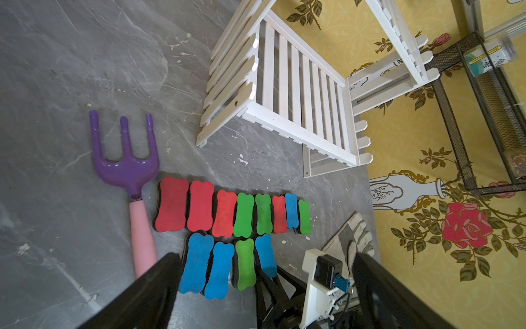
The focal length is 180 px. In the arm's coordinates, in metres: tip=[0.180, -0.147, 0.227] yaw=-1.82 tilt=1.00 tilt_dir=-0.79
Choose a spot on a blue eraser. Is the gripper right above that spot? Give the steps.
Blue eraser: pixel (265, 255)
Where the gripper would land: (165, 240)
Gap right in the picture ≈ 0.167 m
Gap up in the picture ≈ -0.028 m
Picture right, in the arm's axes = (cos(yaw), sin(yaw)) = (cos(-1.82), sin(-1.82)) = (-0.247, -0.969)
Picture up, in the arm's axes = (-sin(yaw), cos(yaw)) = (0.969, -0.247)
Move = gap right × picture right + gap up × picture up = 0.167 × (-0.247, -0.969) + (-0.028) × (0.969, -0.247) = (-0.068, -0.155) m
Target = tip + move = (0.180, -0.147) + (-0.068, -0.155) = (0.112, -0.302) m
Distance to move = √((-0.068)² + (-0.155)²) = 0.169 m
Lined up (within 0.02 m)? 0.169 ≥ 0.02, so no
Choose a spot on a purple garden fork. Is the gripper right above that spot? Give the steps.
Purple garden fork: pixel (125, 159)
Where the gripper would land: (165, 240)
Gap right in the picture ≈ -0.067 m
Gap up in the picture ≈ 0.098 m
Picture right, in the arm's axes = (cos(yaw), sin(yaw)) = (cos(-1.82), sin(-1.82)) = (-0.247, -0.969)
Picture up, in the arm's axes = (-sin(yaw), cos(yaw)) = (0.969, -0.247)
Move = gap right × picture right + gap up × picture up = -0.067 × (-0.247, -0.969) + 0.098 × (0.969, -0.247) = (0.112, 0.041) m
Target = tip + move = (0.180, -0.147) + (0.112, 0.041) = (0.292, -0.106) m
Distance to move = √(0.112² + 0.041²) = 0.119 m
Lined up (within 0.02 m)? 0.119 ≥ 0.02, so no
